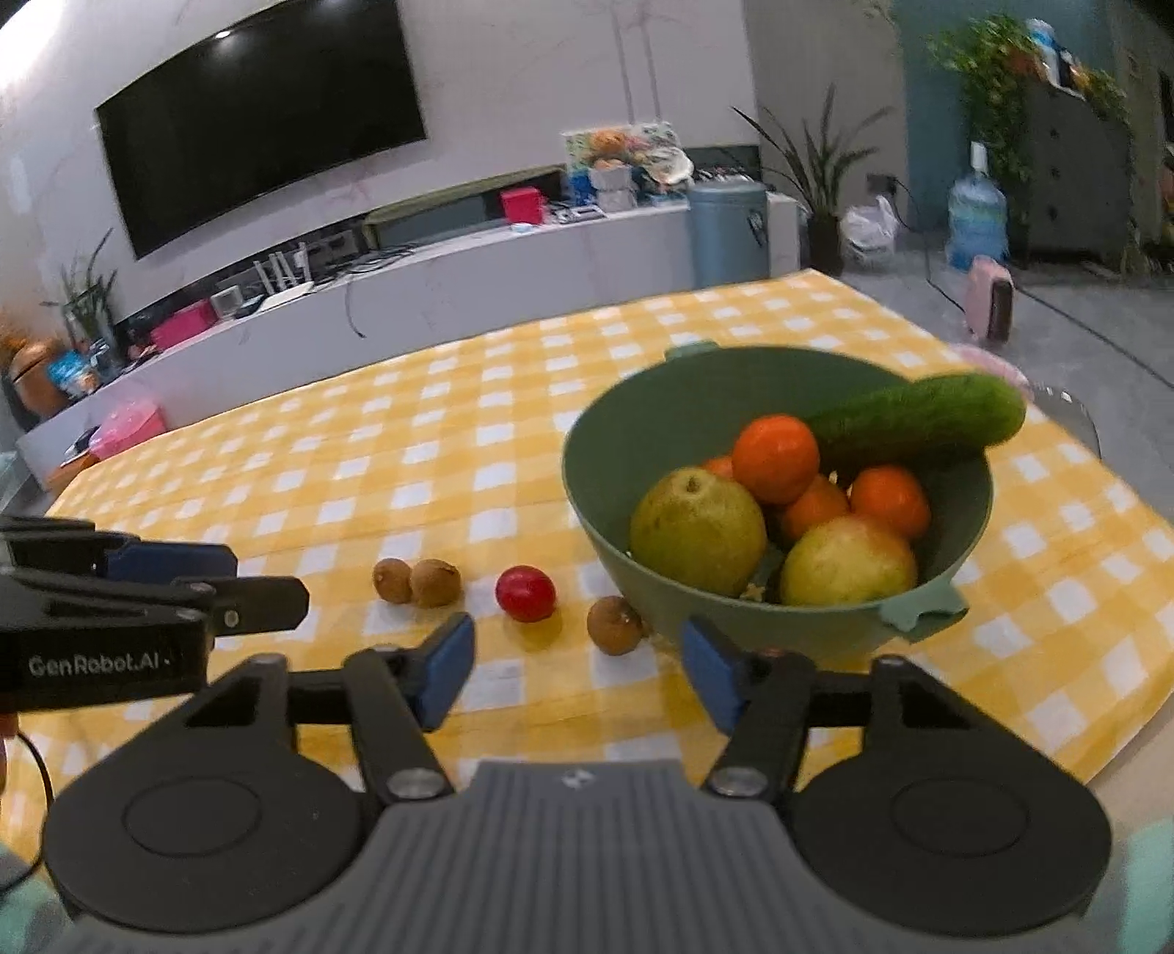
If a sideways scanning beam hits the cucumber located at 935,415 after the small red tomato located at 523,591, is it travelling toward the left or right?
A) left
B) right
B
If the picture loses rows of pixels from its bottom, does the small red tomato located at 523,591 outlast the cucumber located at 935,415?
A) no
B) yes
A
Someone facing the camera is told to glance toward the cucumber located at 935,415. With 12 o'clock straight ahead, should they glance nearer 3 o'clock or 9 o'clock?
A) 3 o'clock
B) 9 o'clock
B
